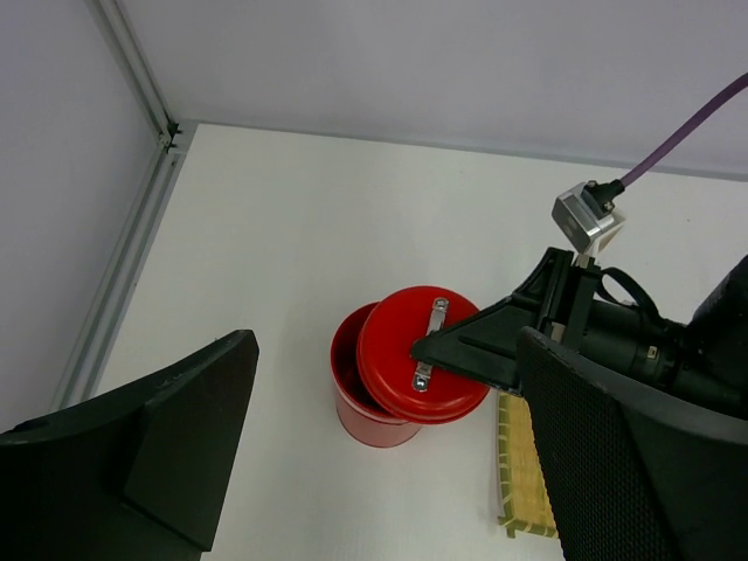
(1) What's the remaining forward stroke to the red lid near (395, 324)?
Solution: 4.7 inches
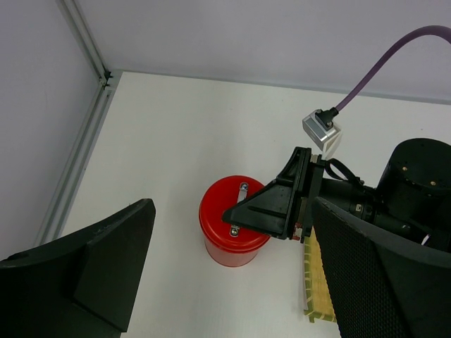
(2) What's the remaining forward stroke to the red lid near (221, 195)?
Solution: 5.6 inches
